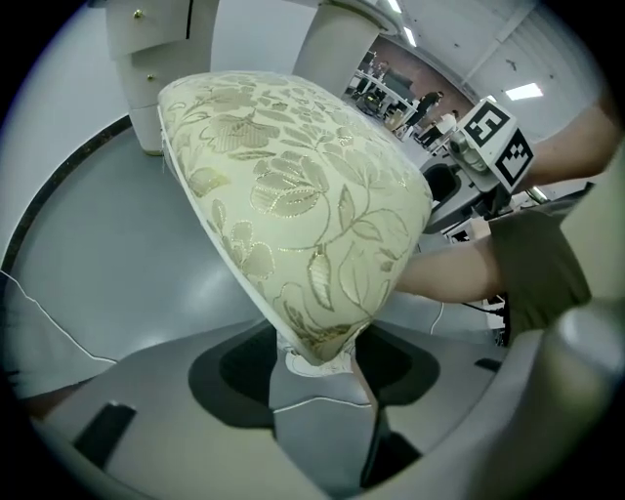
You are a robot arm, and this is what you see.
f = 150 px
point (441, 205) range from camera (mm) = 169
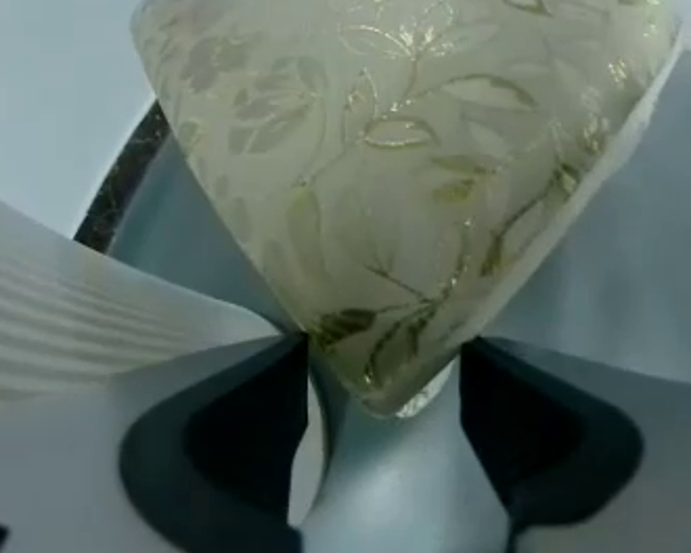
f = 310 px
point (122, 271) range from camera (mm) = 240
